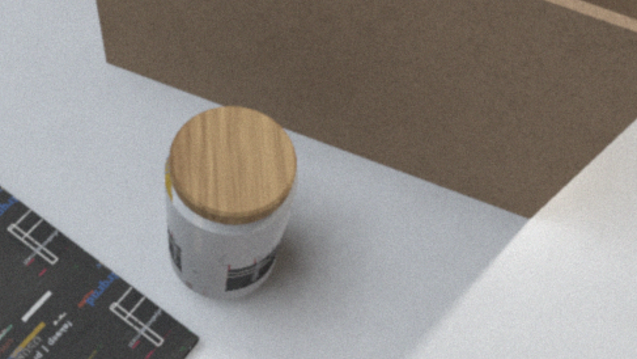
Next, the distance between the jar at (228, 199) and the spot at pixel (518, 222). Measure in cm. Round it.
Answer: 30 centimeters.
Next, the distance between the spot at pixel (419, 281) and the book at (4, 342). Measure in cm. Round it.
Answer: 31 centimeters.
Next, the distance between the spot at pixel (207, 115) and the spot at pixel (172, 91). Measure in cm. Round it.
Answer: 19 centimeters.
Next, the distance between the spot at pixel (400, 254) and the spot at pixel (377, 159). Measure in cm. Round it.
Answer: 9 centimeters.
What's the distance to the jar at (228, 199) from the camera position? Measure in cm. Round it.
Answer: 38 centimeters.
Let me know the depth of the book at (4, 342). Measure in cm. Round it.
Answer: 45 centimeters.
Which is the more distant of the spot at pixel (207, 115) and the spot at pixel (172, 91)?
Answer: The spot at pixel (172, 91).
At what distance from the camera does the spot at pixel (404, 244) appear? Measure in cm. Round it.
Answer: 55 centimeters.
